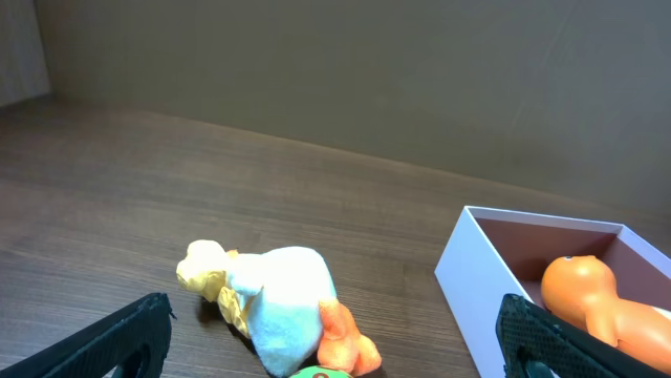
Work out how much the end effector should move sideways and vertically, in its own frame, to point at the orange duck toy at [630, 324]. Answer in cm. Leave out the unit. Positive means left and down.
[-24.7, 15.3]

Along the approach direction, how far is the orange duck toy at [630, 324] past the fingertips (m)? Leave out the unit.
0.134

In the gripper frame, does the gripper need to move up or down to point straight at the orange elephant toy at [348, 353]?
down

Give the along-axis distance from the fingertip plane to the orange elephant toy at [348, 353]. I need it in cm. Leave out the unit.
9.5

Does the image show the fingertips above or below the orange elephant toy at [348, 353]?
above

